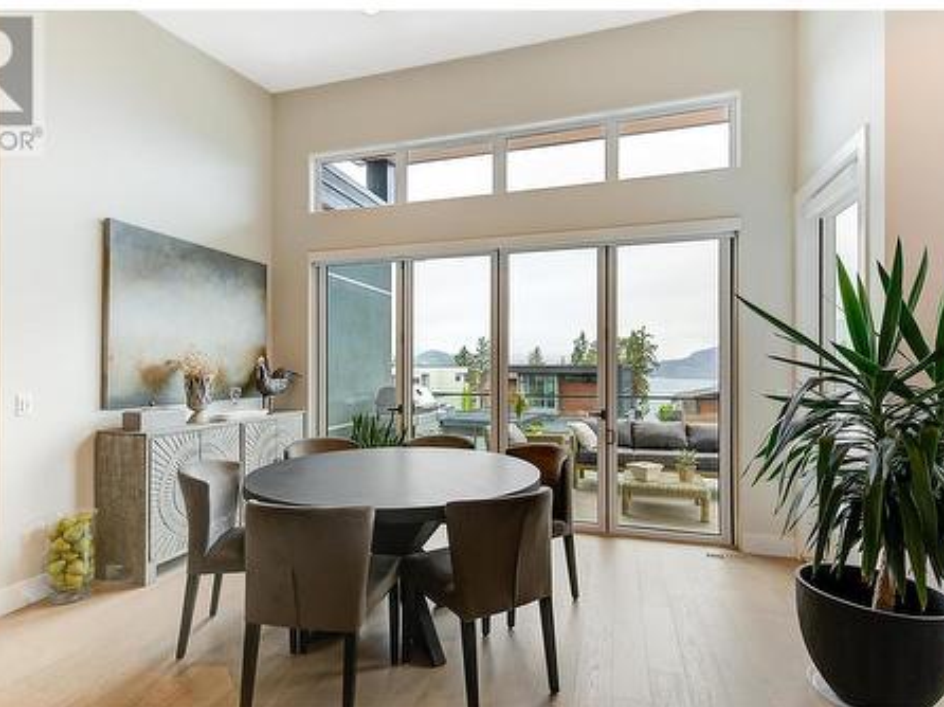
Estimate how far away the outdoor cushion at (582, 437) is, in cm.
416.8
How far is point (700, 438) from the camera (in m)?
3.934
